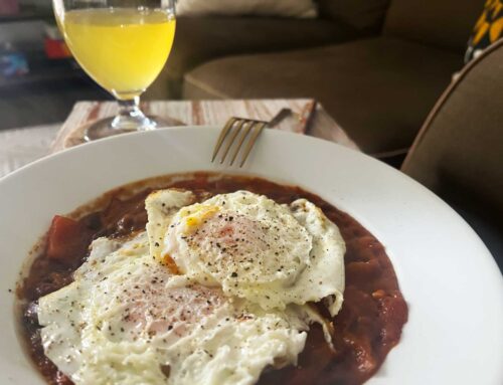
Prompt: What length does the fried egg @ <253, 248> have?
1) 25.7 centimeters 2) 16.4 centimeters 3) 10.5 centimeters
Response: 3

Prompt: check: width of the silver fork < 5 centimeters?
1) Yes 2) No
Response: 1

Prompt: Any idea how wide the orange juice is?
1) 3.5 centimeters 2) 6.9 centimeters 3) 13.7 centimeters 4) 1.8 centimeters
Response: 2

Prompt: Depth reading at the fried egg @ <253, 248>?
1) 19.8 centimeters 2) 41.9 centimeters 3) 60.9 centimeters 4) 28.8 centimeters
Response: 2

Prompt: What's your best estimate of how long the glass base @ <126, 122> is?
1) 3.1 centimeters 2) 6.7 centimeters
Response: 2

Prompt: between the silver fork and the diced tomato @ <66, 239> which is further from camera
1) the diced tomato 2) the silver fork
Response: 2

